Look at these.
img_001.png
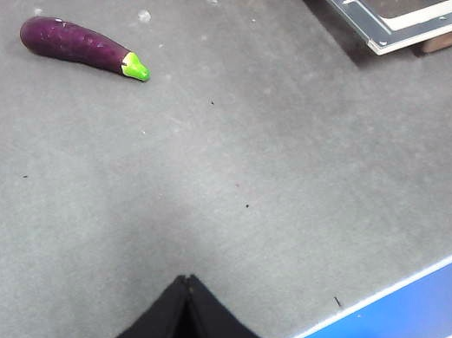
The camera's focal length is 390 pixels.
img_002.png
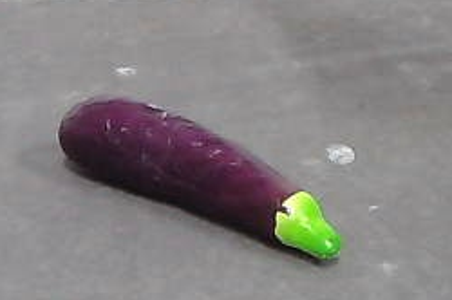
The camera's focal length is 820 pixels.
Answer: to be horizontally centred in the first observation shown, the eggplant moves right.
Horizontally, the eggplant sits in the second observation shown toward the left.
